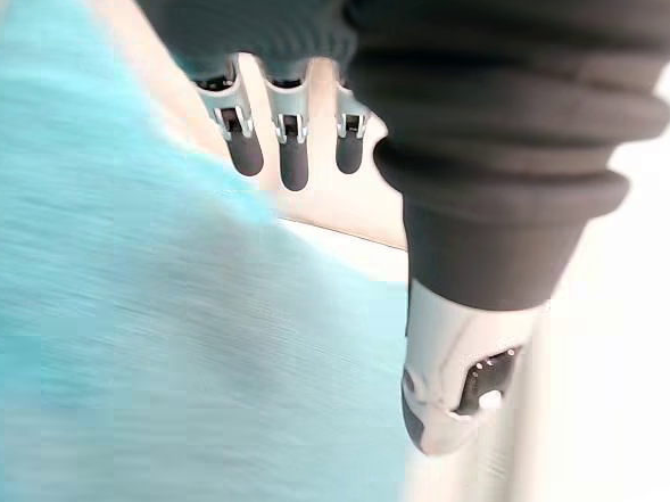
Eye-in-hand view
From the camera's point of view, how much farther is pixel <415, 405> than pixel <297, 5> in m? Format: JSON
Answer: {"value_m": 0.021}
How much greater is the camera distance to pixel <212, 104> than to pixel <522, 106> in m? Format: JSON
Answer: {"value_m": 0.085}
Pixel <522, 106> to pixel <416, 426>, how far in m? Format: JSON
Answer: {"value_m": 0.074}
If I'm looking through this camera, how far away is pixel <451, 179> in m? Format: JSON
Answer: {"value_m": 0.058}
